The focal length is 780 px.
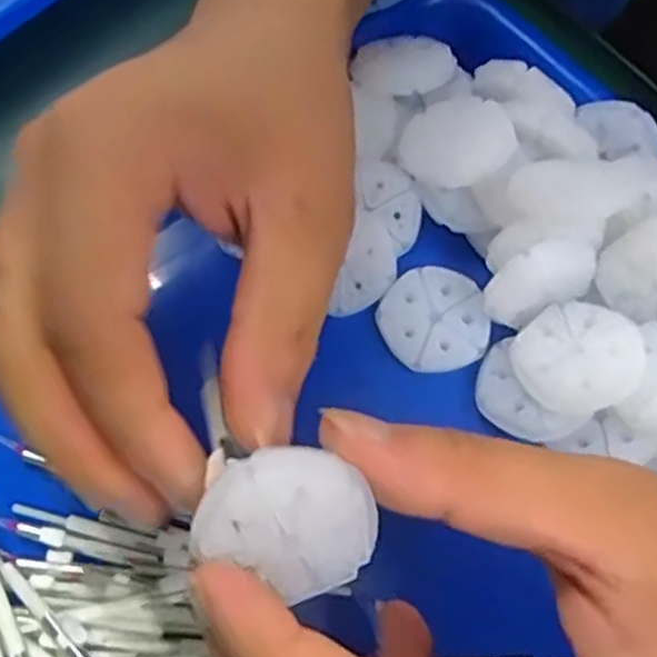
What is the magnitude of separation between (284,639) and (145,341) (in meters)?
0.07

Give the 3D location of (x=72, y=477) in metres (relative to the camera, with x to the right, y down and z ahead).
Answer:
(-0.060, 0.034, 0.176)

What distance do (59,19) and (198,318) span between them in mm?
196

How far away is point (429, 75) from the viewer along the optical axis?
295 mm

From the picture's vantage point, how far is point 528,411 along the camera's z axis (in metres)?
0.27

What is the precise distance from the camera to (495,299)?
271 mm

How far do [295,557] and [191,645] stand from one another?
0.09m

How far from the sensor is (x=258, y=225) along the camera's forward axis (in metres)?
0.18

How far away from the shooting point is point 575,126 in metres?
0.28

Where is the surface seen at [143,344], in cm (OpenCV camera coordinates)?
(-4.0, 0.3, 16.3)

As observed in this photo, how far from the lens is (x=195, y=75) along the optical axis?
7.07 inches

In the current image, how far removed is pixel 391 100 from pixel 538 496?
0.18 metres

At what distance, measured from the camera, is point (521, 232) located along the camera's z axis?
27.0 centimetres

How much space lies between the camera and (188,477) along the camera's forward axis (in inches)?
6.60

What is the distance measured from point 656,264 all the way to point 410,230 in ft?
0.27

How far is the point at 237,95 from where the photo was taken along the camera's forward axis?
0.18 meters

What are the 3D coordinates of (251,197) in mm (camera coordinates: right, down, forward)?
(-19, -31, 182)

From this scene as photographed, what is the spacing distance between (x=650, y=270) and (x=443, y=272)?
0.07 metres
